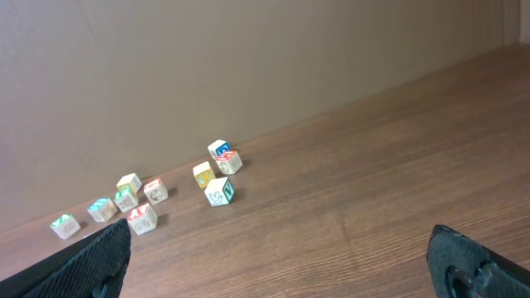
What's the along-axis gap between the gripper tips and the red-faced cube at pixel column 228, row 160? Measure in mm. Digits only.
386
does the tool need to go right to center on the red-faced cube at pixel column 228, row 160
No
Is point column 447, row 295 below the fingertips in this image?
Yes
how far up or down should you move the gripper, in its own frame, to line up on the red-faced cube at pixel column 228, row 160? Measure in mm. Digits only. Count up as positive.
-203
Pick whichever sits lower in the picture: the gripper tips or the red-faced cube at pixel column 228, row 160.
The gripper tips
